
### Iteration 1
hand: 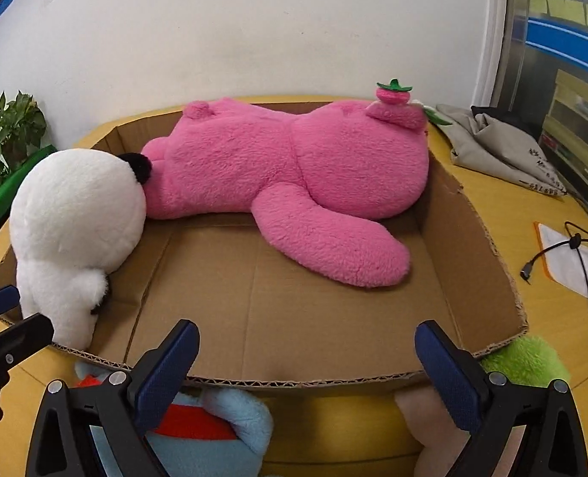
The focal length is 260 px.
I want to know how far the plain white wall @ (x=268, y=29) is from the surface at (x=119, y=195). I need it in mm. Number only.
618
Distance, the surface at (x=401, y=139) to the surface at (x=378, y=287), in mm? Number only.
126
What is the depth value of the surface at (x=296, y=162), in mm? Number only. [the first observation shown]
219

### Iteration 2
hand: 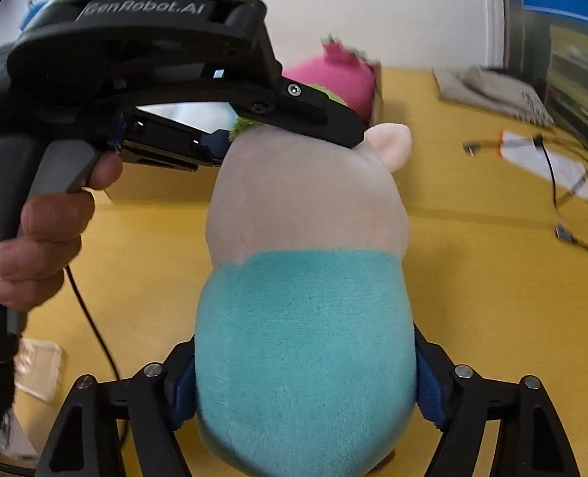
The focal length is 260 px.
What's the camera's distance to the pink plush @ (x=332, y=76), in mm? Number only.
295
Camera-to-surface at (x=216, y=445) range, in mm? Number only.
67
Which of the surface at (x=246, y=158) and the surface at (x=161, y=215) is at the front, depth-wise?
surface at (x=246, y=158)
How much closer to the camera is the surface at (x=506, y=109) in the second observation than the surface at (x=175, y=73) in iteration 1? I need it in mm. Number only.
234
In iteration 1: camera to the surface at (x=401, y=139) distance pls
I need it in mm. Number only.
195
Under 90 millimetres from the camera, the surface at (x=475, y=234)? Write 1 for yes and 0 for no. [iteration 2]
0
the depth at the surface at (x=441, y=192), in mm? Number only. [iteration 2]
241
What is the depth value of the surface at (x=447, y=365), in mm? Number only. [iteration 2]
72
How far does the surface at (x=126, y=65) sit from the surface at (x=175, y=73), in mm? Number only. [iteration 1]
189
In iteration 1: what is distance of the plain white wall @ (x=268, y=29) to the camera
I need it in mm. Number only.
520
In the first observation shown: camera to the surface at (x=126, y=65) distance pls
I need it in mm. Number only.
556
